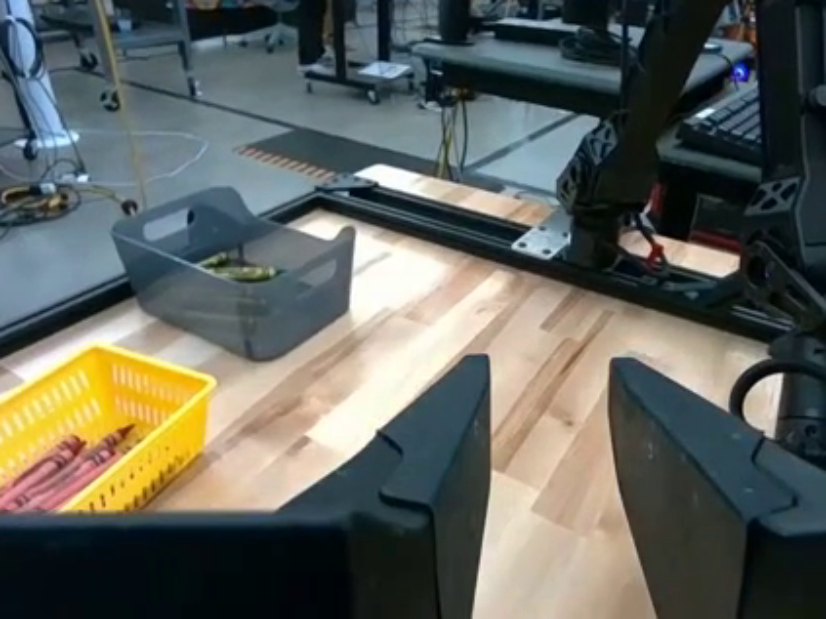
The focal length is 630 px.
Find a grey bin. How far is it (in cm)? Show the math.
Location: (258, 317)
Endpoints: (114, 233), (346, 308)
Apparent span = sqrt((346 - 114)^2 + (308 - 233)^2) = 244 px
True span: about 21.3 cm
Distance from the camera = focal length * true span / apparent span = 630 * 21.3 / 244 = 55.0 cm
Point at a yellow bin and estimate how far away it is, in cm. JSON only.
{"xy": [114, 387], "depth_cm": 46.0}
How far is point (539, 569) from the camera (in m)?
0.385
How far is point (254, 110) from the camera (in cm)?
404.4
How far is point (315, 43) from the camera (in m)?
4.689
